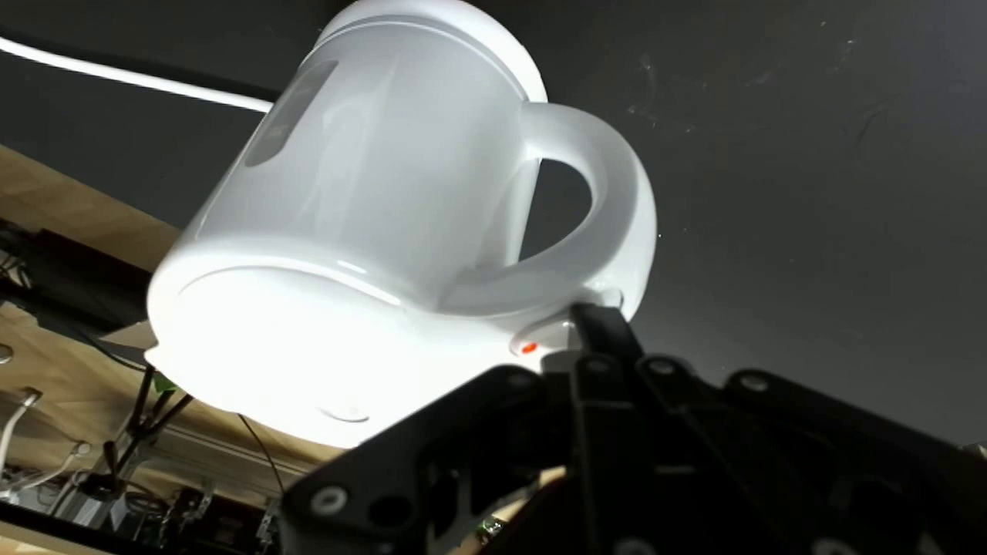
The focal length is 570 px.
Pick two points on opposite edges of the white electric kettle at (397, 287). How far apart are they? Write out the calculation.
Real size ≈ 20.2 cm
Edges: (295, 435), (540, 82)
Apparent size = √((540 - 295)² + (435 - 82)²) = 430 px
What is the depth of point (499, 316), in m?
0.169
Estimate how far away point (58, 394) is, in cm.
248.6
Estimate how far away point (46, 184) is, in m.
1.527
